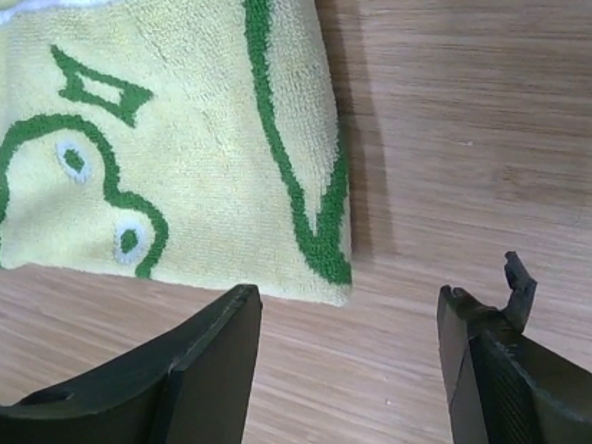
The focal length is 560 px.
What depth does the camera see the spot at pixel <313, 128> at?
It's 17.9 cm away.
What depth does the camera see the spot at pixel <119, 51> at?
It's 20.3 cm away.
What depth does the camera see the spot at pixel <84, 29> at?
It's 20.7 cm away.
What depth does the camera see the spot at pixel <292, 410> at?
It's 27.1 cm away.
